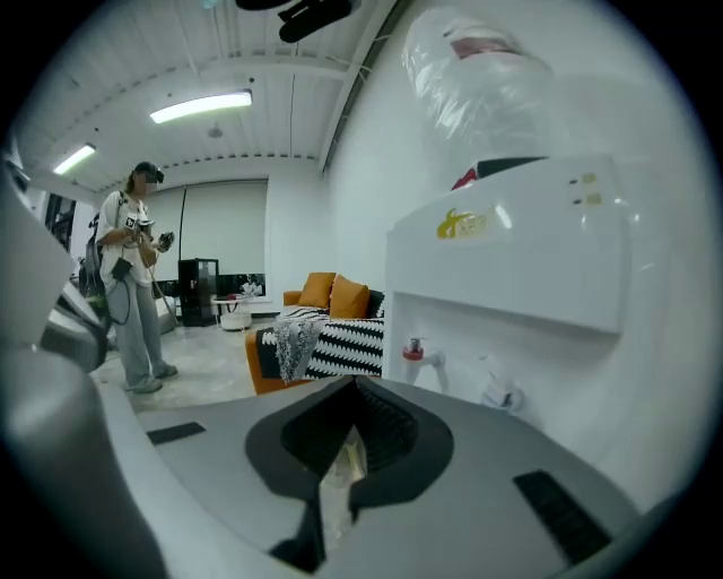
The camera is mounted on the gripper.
What depth would a depth sensor at the camera report for the red tap at x=415, y=350? (Unit: millimetres) 188 mm.
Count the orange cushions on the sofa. There are two orange cushions on the sofa.
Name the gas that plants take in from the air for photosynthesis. Carbon dioxide
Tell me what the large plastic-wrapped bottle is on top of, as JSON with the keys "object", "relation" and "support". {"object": "large plastic-wrapped bottle", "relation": "on top of", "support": "white water dispenser"}
Please tell me whether the point at x=295, y=233 or the point at x=395, y=149 is farther from the camera. The point at x=295, y=233.
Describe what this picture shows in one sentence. A fisheye view from a gripper shows a white water dispenser up close, with a sofa behind it and a person standing in a bright room holding devices.
